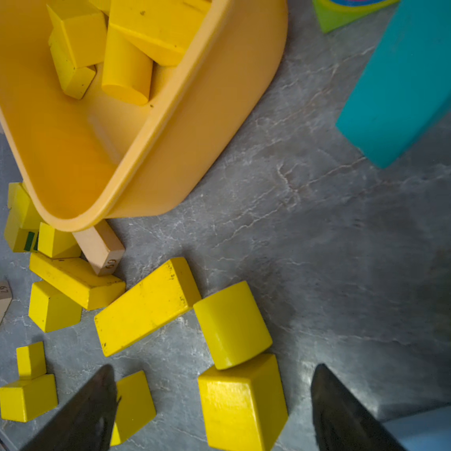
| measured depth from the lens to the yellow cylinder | 12.2 cm |
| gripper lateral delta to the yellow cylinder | 0.9 cm to the right |
